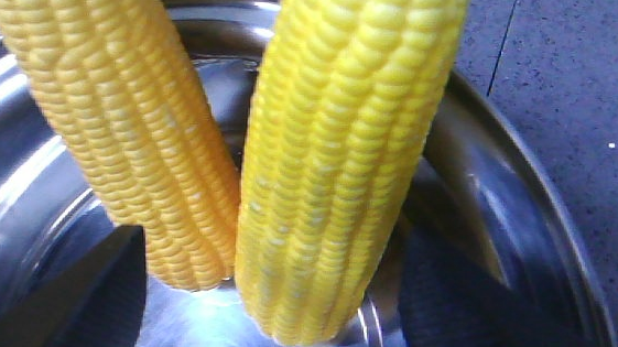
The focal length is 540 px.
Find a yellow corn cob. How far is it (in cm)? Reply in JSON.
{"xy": [71, 1], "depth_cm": 13.8}
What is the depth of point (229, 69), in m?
0.20
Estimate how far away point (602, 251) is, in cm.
25.0
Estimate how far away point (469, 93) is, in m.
0.17
